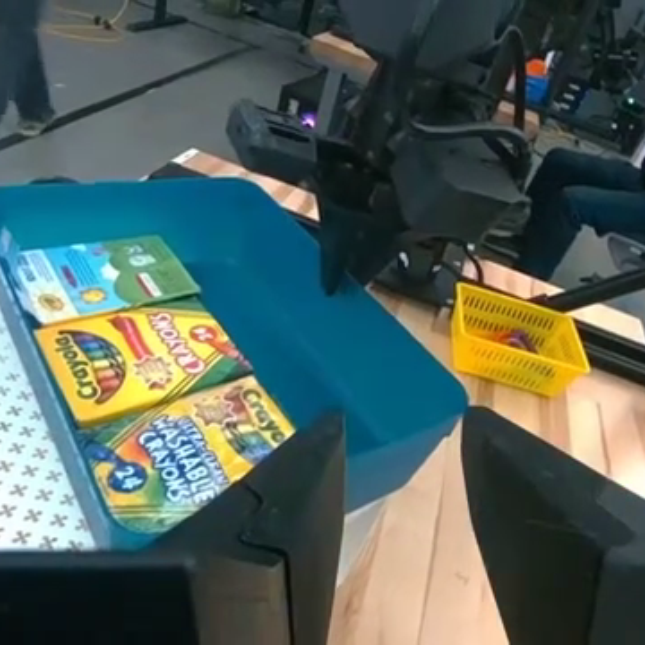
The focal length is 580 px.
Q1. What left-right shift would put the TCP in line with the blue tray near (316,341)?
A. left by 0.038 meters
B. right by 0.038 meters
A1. A

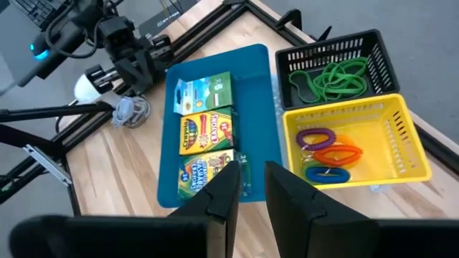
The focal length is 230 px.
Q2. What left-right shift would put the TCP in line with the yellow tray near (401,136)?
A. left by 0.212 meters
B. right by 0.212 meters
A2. B

